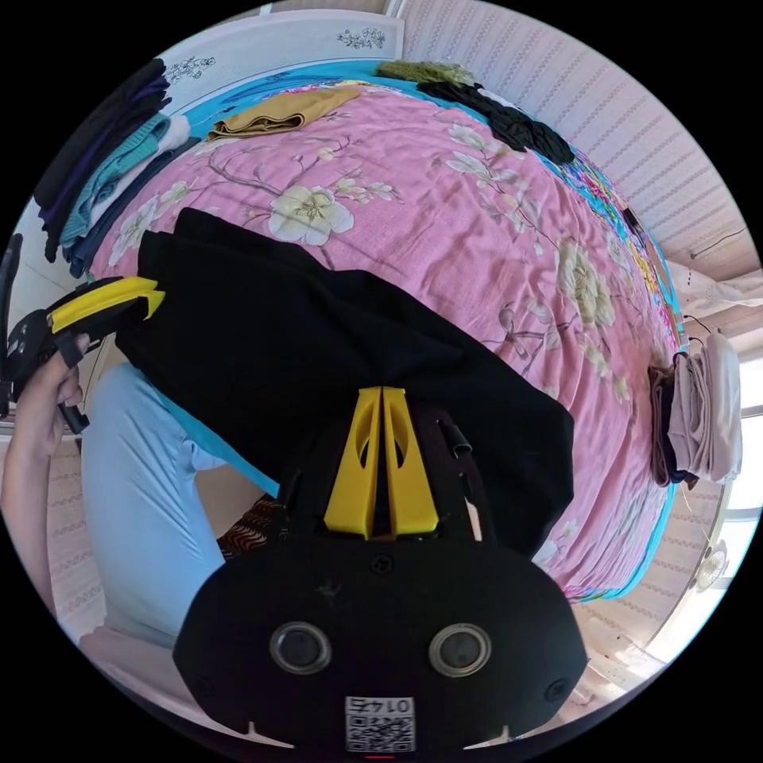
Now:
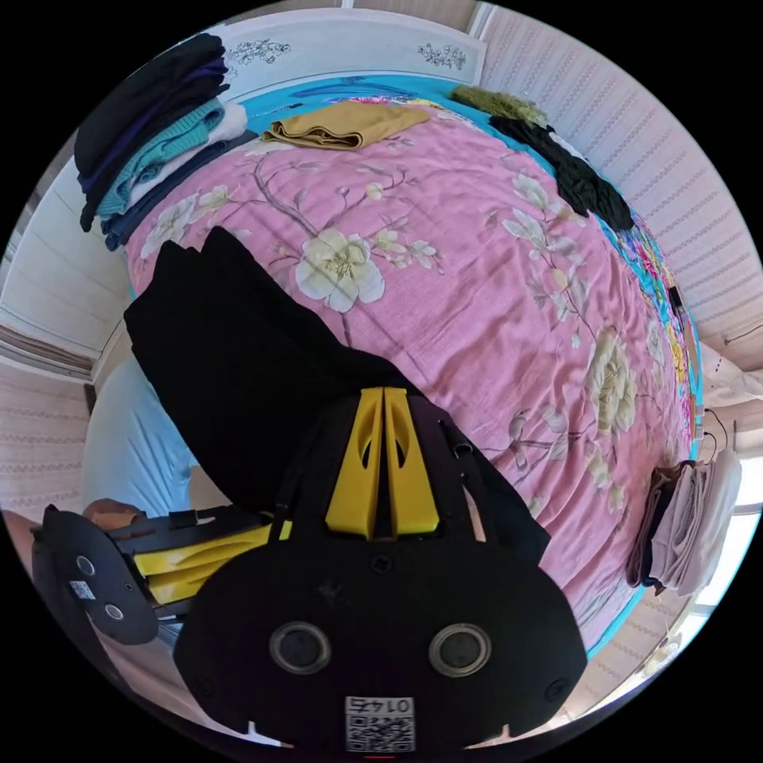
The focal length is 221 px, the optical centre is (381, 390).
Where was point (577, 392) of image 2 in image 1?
[553, 289]
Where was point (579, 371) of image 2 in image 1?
[549, 273]
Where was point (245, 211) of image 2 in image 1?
[209, 192]
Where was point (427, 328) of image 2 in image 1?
[401, 245]
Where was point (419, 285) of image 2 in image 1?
[384, 214]
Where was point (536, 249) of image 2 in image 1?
[481, 180]
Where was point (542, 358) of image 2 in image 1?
[511, 262]
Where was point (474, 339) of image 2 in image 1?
[445, 251]
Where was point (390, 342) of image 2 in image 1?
[370, 260]
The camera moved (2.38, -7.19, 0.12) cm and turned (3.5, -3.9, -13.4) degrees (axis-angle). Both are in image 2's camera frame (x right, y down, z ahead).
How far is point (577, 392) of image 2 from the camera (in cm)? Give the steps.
Same point in image 1: (553, 289)
Lens distortion: too large to triangulate
Estimated depth ≈ 23.6 cm
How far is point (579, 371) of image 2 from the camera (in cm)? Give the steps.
Same point in image 1: (549, 273)
Lens distortion: too large to triangulate
Estimated depth ≈ 24.7 cm
